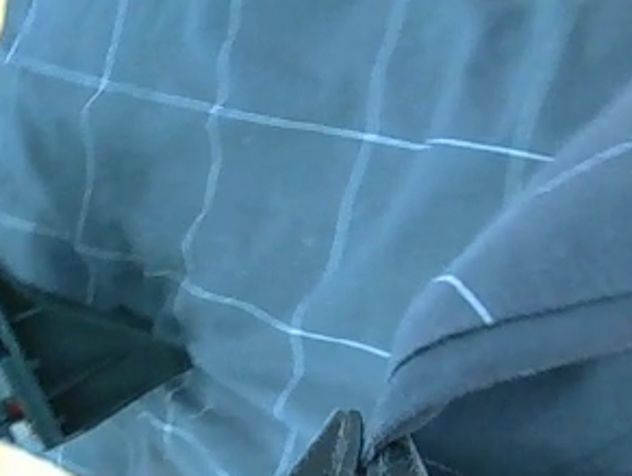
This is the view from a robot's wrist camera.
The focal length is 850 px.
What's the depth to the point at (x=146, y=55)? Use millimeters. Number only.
472

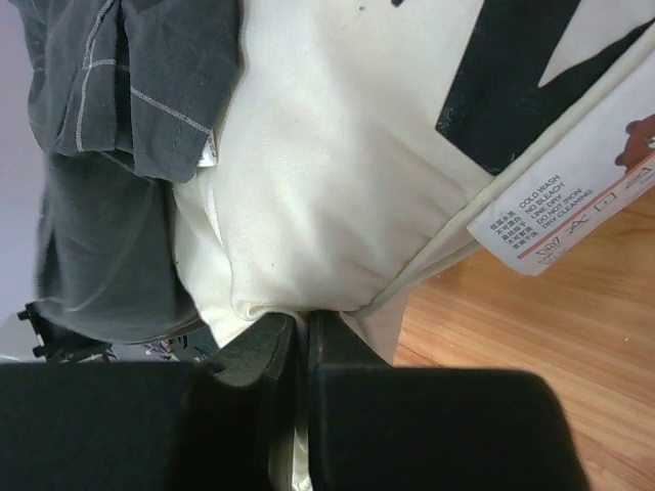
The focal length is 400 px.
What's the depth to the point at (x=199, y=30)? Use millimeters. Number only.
112

